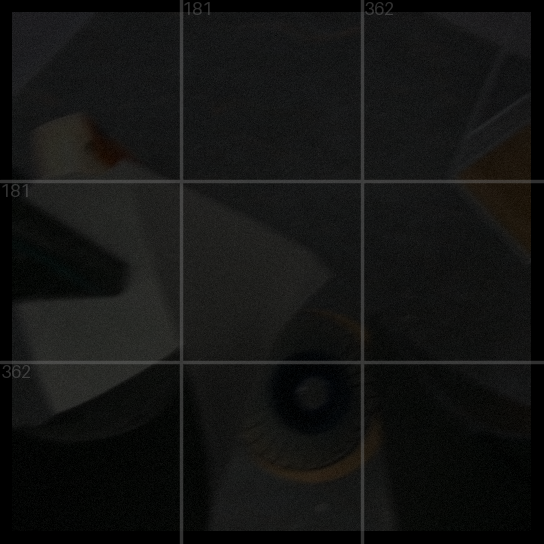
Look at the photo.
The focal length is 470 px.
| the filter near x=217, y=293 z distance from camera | 5.0 inches |
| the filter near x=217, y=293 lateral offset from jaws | left: 0.9 inches |
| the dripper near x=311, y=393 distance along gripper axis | 2.9 inches |
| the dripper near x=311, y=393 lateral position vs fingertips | right: 0.3 inches |
